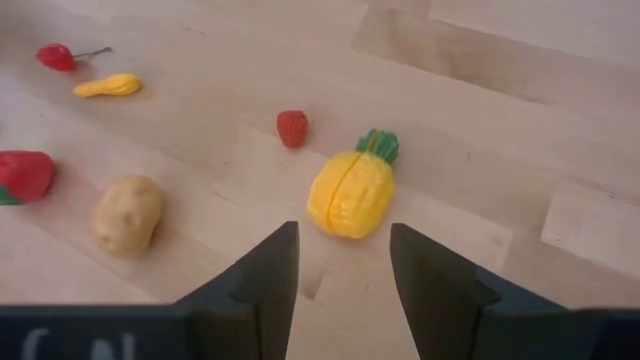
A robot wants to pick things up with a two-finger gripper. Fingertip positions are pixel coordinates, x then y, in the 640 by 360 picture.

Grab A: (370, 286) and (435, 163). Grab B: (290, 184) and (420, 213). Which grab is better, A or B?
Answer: B

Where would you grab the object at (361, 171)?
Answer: [[295, 218], [408, 180]]

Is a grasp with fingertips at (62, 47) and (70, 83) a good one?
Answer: Yes

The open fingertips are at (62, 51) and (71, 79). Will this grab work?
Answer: Yes

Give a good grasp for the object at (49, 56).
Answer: [[33, 85], [98, 42]]

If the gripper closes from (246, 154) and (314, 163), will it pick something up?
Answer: No

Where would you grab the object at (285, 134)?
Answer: [[269, 146], [322, 116]]

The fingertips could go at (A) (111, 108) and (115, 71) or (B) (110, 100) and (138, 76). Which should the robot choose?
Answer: A

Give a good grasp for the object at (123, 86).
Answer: [[105, 107], [113, 72]]

